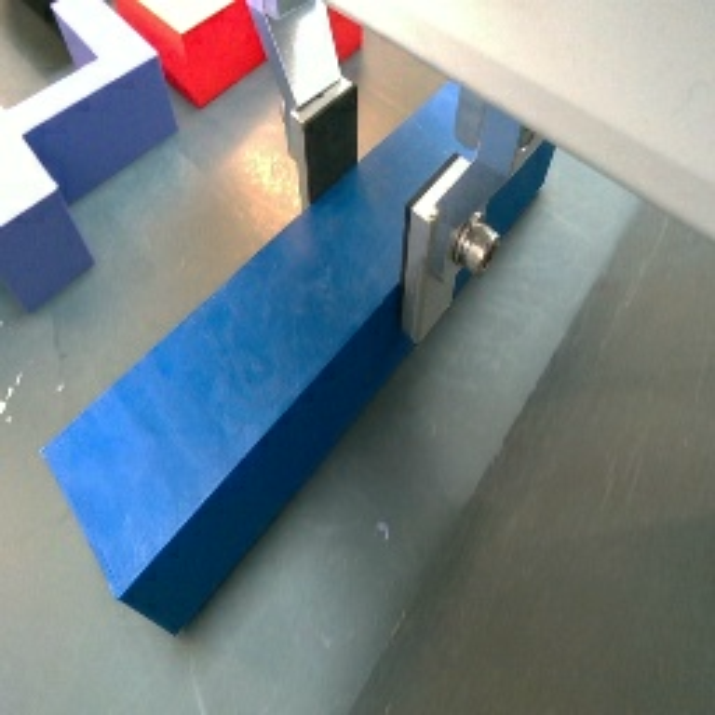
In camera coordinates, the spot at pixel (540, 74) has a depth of 6.2 centimeters.
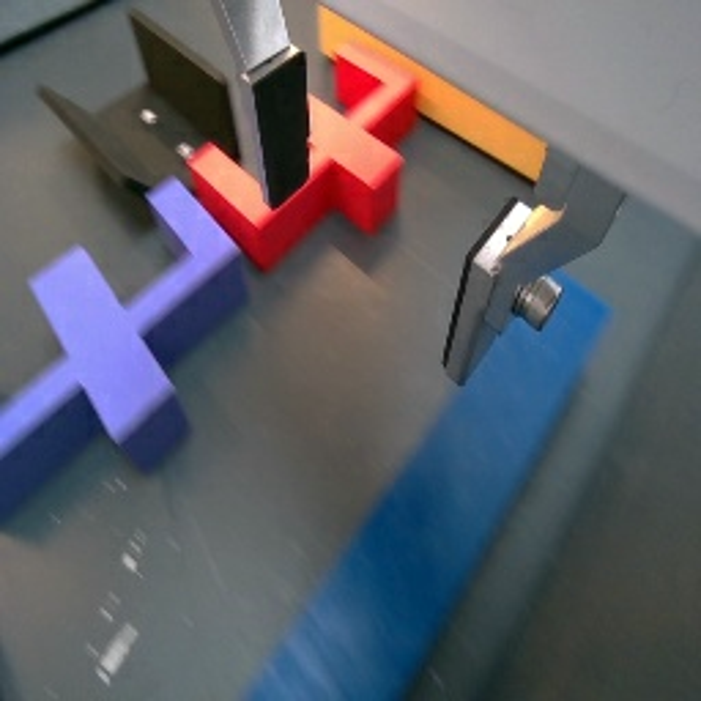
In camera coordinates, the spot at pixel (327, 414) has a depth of 22.3 centimeters.
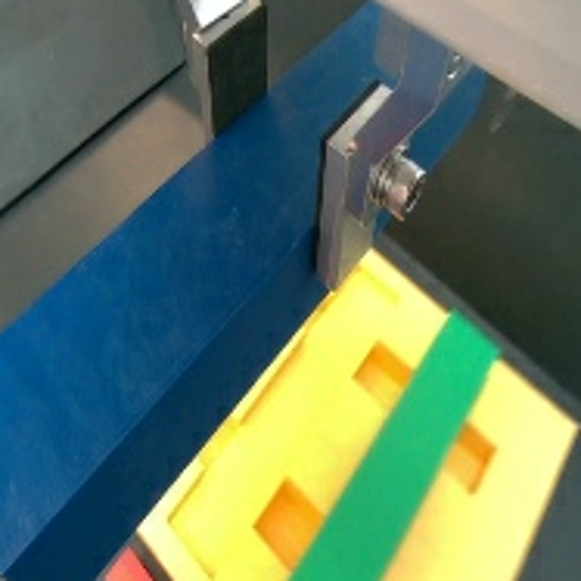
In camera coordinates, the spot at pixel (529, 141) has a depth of 35.3 centimeters.
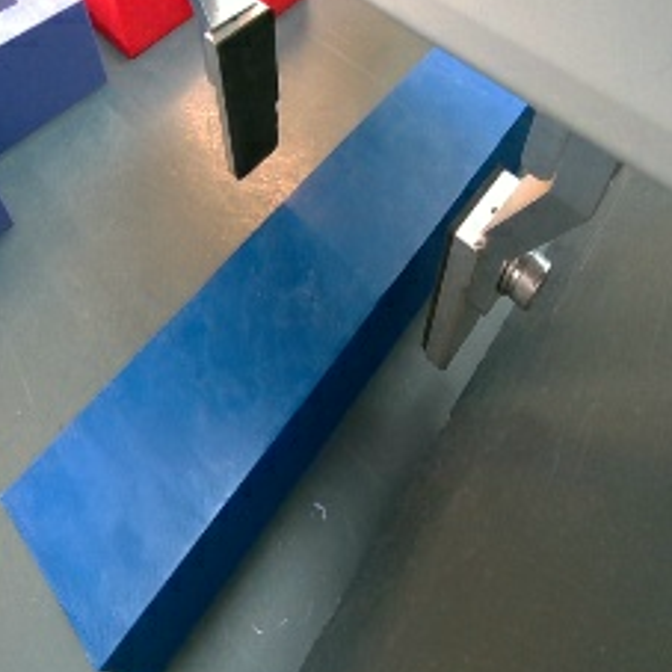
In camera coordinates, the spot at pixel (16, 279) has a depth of 16.1 centimeters.
